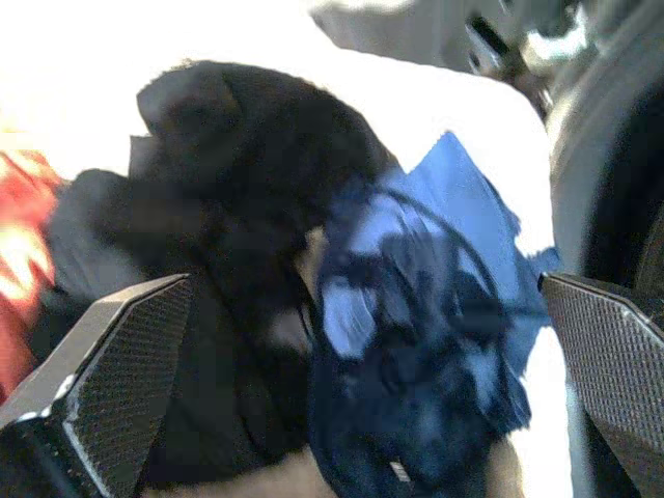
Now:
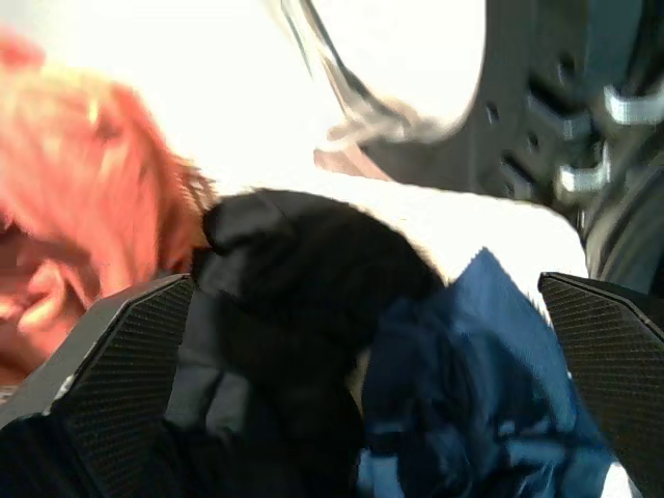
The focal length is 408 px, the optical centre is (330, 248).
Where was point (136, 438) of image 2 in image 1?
on the gripper
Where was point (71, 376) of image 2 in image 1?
on the gripper
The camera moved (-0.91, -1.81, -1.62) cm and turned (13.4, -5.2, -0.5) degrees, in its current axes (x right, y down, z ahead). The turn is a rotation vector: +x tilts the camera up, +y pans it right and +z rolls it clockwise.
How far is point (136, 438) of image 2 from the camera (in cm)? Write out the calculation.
Same point in image 1: it moves with the camera, so can't triangulate
Depth ≈ 7.9 cm
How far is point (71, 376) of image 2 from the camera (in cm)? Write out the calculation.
Same point in image 1: it moves with the camera, so can't triangulate
Depth ≈ 6.3 cm
